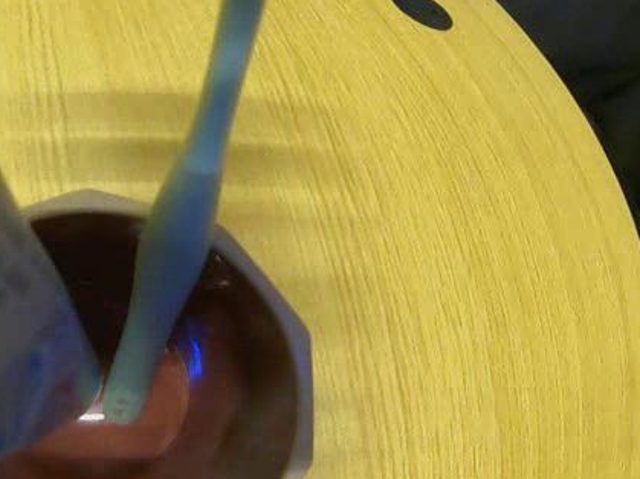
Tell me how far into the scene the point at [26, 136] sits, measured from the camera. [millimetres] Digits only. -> 264
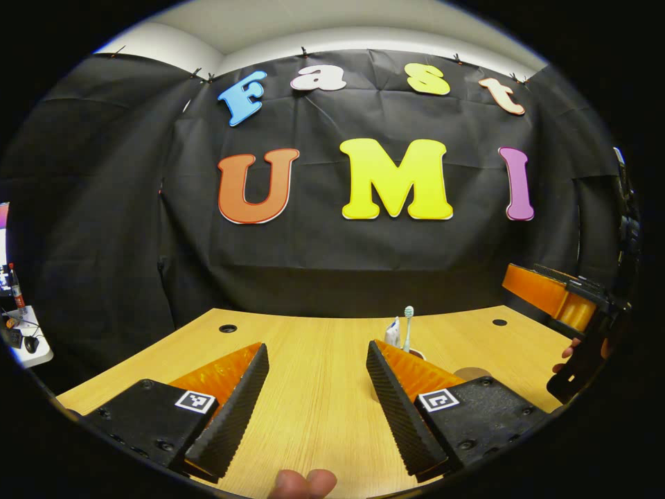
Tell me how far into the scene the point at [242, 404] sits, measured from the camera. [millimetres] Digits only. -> 75
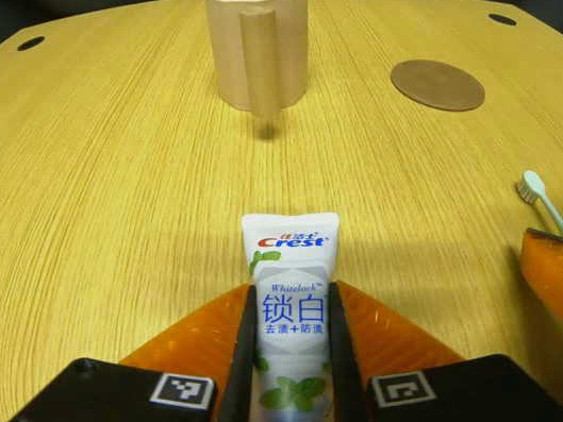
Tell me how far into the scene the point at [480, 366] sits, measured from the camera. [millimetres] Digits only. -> 72
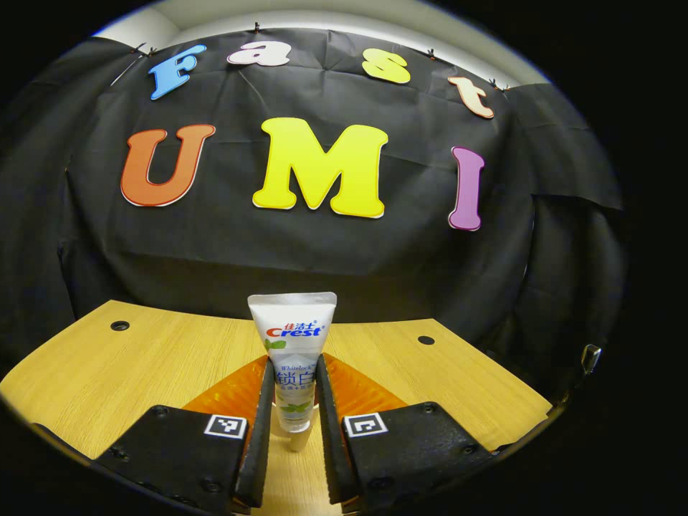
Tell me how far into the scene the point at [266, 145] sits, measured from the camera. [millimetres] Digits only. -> 560
